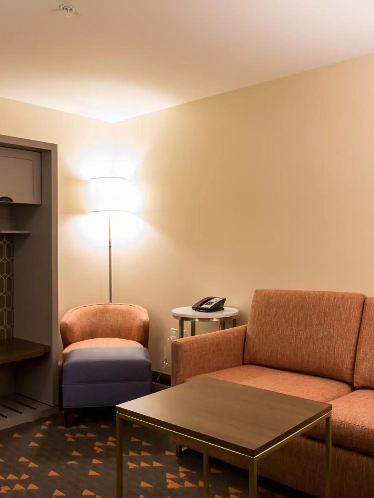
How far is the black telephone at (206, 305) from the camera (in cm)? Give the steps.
Opposite edges: (191, 306), (224, 306)
True size across the line of sight ≈ 24.0 cm
Size in pixels = 224 − 191 = 33 px
Focal length ≈ 500 px
Depth = focal length × true size / size in pixels = 500 × 24.0 / 33 = 363.6 cm
